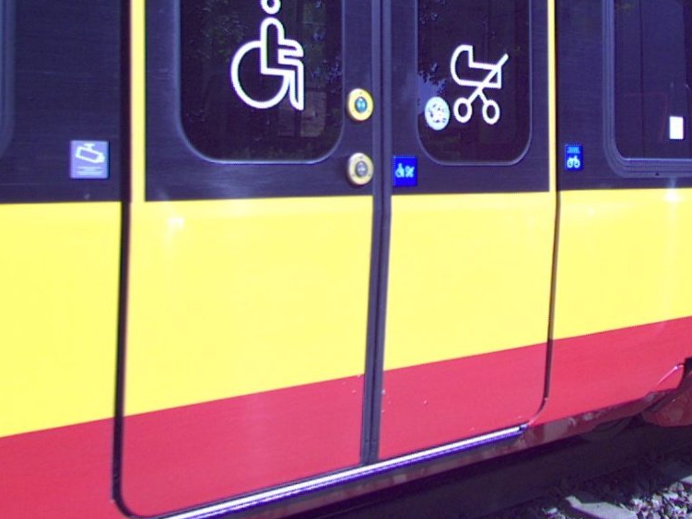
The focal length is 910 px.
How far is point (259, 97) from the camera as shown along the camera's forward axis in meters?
2.44

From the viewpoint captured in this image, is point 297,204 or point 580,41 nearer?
point 297,204

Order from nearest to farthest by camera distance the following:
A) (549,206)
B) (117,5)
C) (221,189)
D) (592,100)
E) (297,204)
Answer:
(117,5), (221,189), (297,204), (549,206), (592,100)

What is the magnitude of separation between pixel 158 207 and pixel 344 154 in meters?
0.58

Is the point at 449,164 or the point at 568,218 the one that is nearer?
the point at 449,164

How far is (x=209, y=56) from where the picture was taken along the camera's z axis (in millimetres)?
2304

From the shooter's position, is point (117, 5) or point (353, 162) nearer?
point (117, 5)

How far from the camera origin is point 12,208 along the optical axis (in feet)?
6.83

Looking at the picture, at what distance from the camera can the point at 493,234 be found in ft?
9.68

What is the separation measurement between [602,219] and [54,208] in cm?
192

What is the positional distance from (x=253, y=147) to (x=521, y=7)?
15.0 feet

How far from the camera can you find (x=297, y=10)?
2.45m

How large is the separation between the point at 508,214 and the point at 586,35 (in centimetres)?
387

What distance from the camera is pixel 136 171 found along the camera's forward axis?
7.33 ft

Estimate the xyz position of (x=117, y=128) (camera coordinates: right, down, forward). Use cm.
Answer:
(-53, -30, 218)

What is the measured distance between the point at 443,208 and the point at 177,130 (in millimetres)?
908

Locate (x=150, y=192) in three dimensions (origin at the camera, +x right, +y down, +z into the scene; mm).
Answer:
(-466, -159, 2250)

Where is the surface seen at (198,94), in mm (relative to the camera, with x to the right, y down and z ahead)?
(-367, -401, 2304)

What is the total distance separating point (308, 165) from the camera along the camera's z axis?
2525mm

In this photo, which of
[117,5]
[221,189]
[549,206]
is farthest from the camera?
[549,206]

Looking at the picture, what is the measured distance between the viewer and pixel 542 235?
3.06m

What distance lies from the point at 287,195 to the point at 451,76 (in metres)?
1.11

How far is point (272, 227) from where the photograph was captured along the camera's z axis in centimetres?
247
